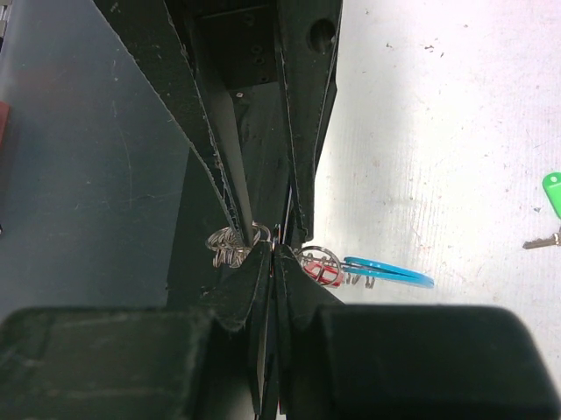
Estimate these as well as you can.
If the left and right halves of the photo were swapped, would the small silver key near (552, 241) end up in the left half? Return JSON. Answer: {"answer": "yes"}
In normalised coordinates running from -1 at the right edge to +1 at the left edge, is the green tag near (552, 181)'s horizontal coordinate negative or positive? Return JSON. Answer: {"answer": "negative"}
